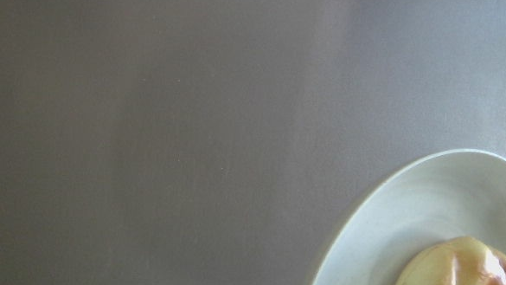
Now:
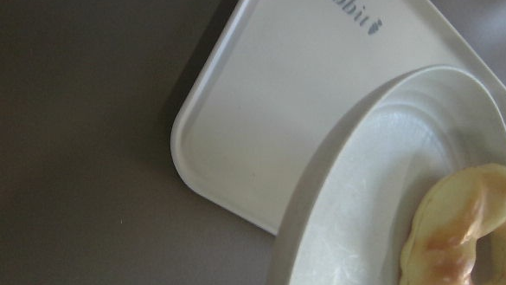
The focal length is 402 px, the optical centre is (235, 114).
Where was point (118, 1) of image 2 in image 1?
out of view
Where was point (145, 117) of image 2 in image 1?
out of view
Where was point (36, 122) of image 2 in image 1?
out of view
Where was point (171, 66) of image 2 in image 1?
out of view
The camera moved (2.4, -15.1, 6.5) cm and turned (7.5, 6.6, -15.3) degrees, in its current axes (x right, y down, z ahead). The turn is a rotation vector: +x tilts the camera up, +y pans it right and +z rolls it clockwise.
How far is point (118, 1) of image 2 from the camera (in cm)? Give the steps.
In image 1: out of view, so can't triangulate
Estimated depth ≈ 24.1 cm
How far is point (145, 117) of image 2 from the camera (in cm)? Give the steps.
In image 1: out of view, so can't triangulate
Estimated depth ≈ 25.0 cm
